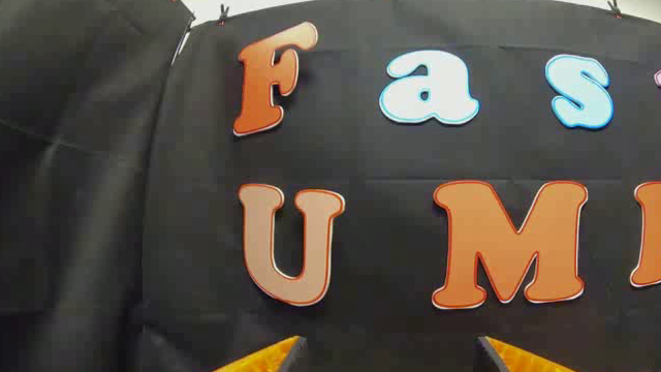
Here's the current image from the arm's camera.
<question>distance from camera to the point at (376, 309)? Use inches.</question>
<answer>Approximately 29.3 in.</answer>
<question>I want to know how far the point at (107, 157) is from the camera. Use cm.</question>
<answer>Approximately 80.8 cm.</answer>
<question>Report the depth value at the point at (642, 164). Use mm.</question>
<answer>Approximately 612 mm.</answer>
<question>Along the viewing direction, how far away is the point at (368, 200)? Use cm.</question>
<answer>Approximately 78.8 cm.</answer>
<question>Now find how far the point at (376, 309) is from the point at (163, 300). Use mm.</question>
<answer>Approximately 642 mm.</answer>
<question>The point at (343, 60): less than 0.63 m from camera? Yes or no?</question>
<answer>No.</answer>
